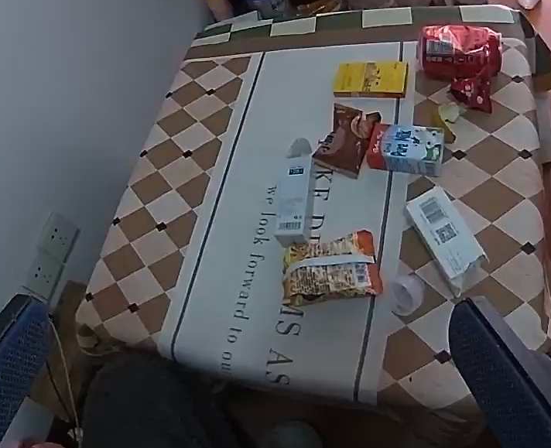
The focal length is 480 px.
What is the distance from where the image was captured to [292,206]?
549 millimetres

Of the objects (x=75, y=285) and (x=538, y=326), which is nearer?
(x=538, y=326)

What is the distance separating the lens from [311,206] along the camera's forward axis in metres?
0.563

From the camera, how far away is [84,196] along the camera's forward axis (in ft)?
3.365

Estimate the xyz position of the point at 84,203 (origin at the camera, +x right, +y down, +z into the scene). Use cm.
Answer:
(-43.3, -4.0, 102.8)

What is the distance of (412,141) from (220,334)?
31.5 cm

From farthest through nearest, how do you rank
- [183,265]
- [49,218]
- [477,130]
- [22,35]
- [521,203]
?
[49,218] > [22,35] > [183,265] > [477,130] > [521,203]

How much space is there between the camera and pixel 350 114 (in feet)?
1.947

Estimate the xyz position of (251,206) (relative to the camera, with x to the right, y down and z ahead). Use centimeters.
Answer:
(-3.0, -2.3, 61.3)

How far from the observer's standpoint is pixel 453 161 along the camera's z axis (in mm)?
542

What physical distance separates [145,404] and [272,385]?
13.9 centimetres

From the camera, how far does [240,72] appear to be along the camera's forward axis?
73.8 cm

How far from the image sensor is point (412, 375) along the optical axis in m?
0.453

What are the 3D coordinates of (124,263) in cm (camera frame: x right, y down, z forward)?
(-20.7, 5.8, 63.8)

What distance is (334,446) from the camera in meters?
0.830

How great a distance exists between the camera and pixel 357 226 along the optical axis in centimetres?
55.0

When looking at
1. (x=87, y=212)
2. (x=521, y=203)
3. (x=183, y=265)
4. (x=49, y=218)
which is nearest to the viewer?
(x=521, y=203)

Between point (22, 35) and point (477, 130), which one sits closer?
point (477, 130)

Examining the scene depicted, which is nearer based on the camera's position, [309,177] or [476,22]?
[309,177]

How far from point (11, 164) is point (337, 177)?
2.121 feet

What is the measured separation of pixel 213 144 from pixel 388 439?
2.007 feet

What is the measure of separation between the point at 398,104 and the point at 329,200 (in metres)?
0.163

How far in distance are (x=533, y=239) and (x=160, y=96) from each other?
1029mm
